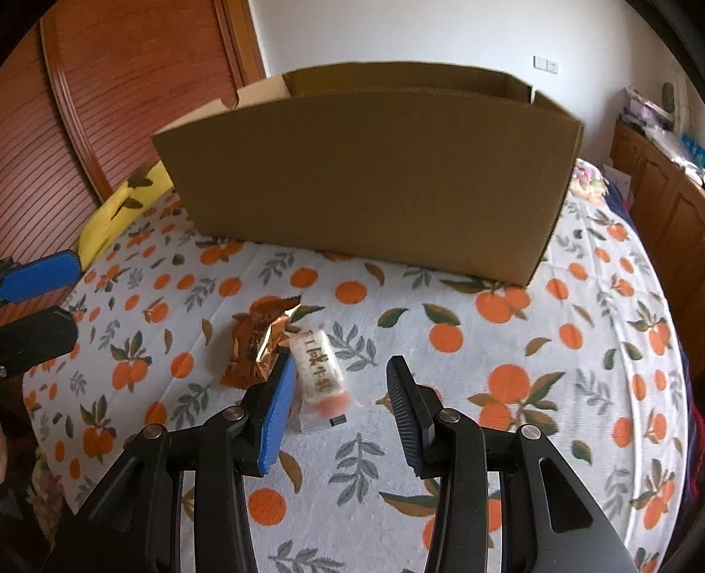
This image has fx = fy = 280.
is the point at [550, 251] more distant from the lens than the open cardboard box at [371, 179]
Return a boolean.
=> True
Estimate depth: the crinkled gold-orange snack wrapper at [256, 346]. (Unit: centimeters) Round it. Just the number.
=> 15
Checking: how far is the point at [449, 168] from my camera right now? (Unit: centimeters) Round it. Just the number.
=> 13
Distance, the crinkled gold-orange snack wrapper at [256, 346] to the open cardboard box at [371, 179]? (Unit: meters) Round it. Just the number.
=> 0.11
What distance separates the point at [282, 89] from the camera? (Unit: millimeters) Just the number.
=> 307
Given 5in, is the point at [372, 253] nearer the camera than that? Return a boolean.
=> False
